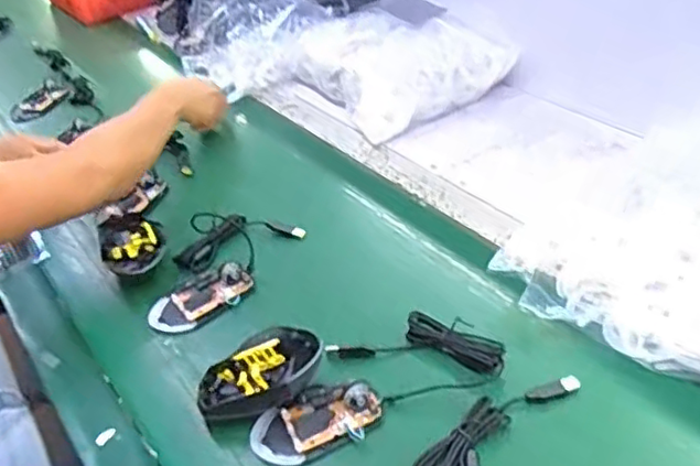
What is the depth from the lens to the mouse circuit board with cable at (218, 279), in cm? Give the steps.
Edge pixels: (266, 220), (156, 332)
Physical size parallel to the image plane ≈ 17.4 cm
Size in the image = √((266 − 156)² + (332 − 220)²) = 157 px
Focal length ≈ 680 px
Distance = focal length × physical size ÷ size in the image = 680 × 17.4 ÷ 157 = 75.4 cm
